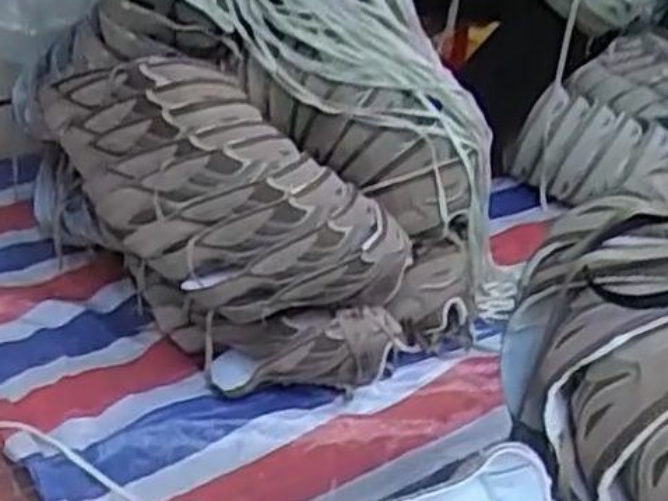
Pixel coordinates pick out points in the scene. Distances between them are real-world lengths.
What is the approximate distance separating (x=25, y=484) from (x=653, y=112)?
1210 mm

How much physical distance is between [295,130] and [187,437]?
40.2 centimetres

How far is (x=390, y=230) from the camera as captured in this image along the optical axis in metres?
1.105

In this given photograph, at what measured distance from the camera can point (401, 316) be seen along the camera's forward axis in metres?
1.225

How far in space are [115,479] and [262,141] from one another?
0.420 meters

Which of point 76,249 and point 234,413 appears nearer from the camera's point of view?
point 234,413

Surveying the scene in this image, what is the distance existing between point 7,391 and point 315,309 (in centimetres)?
39.8

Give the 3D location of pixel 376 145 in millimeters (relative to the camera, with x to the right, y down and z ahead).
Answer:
(50, -126, 1164)

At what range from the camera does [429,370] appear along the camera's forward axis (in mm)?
1282

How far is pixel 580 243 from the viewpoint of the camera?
25.90 inches

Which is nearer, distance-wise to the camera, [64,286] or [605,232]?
[605,232]

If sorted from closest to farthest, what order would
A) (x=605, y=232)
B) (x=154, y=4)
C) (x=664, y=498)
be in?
(x=664, y=498) < (x=605, y=232) < (x=154, y=4)

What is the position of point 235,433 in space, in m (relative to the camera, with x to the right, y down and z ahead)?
(-0.117, 0.218, 1.119)

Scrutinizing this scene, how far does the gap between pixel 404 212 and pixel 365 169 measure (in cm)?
7.2

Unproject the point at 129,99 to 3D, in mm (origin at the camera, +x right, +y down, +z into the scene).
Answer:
(-243, -179, 1112)

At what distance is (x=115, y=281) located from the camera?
4.472 feet

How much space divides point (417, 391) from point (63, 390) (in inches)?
17.83

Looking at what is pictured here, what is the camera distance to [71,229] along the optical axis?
132.3 cm

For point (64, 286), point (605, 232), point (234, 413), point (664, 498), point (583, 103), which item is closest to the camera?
point (664, 498)

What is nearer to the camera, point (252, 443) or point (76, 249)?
point (252, 443)

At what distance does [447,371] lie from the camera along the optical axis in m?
1.250

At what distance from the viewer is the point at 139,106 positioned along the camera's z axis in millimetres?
1108

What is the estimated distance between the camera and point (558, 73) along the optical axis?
1530 mm
